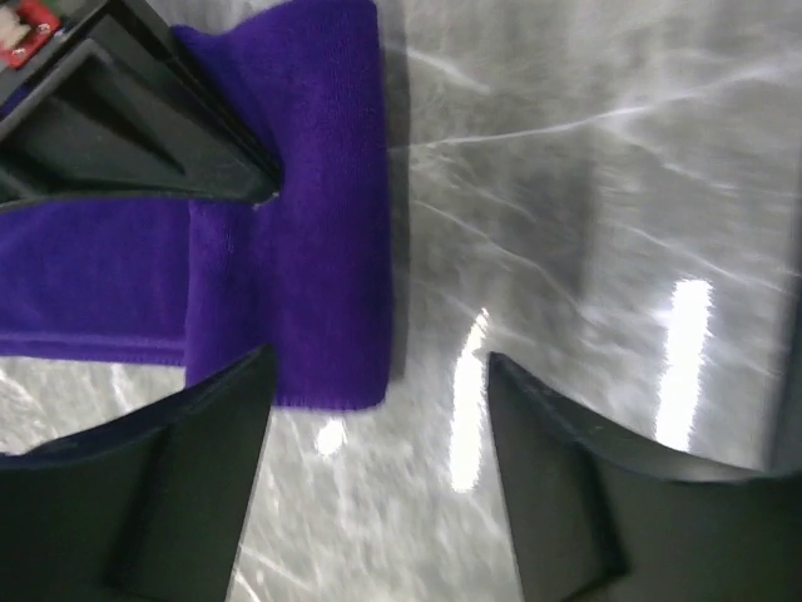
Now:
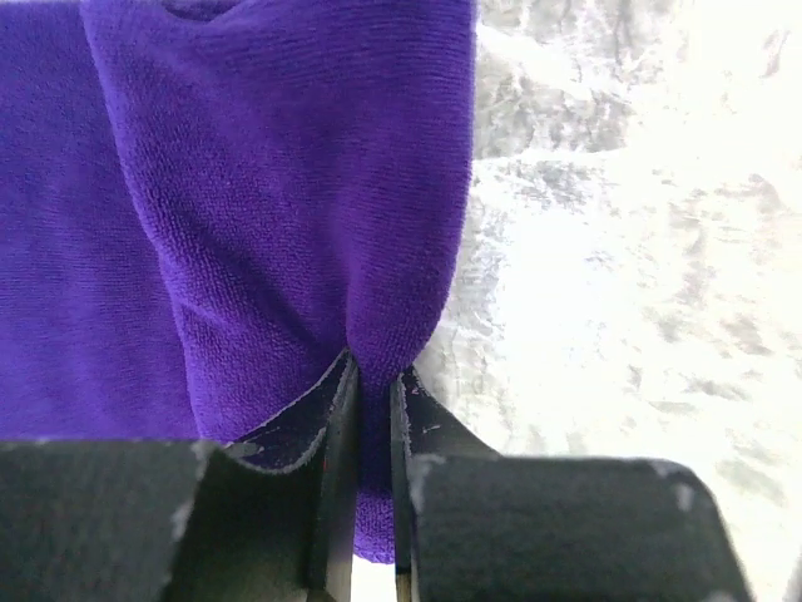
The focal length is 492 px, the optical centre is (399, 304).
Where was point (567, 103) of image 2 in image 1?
[475, 99]
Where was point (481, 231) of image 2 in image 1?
[419, 197]
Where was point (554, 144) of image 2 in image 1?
[468, 131]
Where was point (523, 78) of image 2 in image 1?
[444, 83]
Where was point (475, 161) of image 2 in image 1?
[412, 145]
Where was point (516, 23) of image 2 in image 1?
[437, 46]
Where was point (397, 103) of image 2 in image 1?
[339, 100]
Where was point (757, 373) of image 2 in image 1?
[659, 324]
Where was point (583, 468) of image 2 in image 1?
on the gripper
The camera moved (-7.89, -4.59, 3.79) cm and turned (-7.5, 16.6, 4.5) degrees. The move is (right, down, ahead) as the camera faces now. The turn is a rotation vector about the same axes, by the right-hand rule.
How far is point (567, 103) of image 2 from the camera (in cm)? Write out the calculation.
Same point in image 1: (475, 99)
Lens distortion: small
With the camera's turn undone = (475, 99) rotated by (7.5, -16.6, -4.5) degrees = (311, 18)
Disparity in x = 311 - 567 = -256 px
Pixels from centre = 311 - 399 = -88 px
Depth = (focal length * move right - pixels from centre * move ahead) / disparity = (492 * (-7.89) - (-88) * 3.79) / (-256) = (-3881.88 - (-333.52)) / (-256) = -3548.36 / (-256) = 13.9 cm
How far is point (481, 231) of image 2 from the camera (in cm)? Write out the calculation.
Same point in image 1: (419, 197)
Lens distortion: small
With the camera's turn undone = (419, 197) rotated by (7.5, -16.6, -4.5) degrees = (260, 126)
Disparity in x = 260 - 481 = -221 px
Pixels from centre = 260 - 399 = -139 px
Depth = (focal length * move right - pixels from centre * move ahead) / disparity = (492 * (-7.89) - (-139) * 3.79) / (-221) = (-3881.88 - (-526.81)) / (-221) = -3355.07 / (-221) = 15.2 cm
